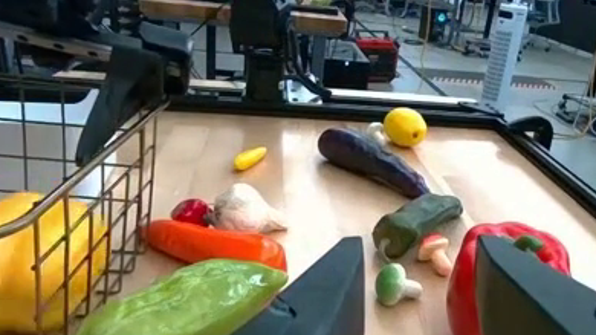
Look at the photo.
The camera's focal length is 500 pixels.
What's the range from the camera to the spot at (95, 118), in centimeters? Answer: approximately 31.7 centimeters
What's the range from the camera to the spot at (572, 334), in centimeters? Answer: approximately 5.8 centimeters
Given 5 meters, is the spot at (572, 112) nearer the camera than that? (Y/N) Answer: Y
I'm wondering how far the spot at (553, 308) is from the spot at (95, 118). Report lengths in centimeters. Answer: approximately 30.0 centimeters
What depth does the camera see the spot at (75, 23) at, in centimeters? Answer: approximately 34.1 centimeters
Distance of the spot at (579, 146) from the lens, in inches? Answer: approximately 111.9 inches
